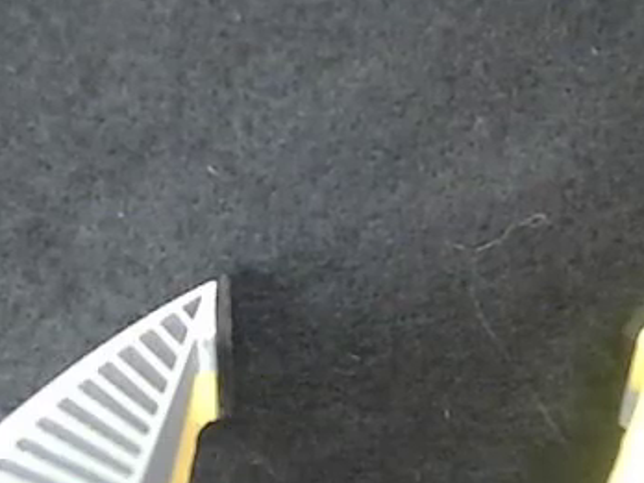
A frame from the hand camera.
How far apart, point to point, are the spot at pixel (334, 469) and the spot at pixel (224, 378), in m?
0.025 meters.
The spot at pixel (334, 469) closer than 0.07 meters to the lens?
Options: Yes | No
No
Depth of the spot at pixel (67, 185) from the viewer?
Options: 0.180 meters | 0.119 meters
0.119 meters
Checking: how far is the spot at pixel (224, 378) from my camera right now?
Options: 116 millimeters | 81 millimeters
116 millimeters
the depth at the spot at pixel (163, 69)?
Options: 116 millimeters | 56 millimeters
116 millimeters
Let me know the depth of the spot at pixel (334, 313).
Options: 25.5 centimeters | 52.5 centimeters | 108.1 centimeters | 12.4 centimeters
12.4 centimeters
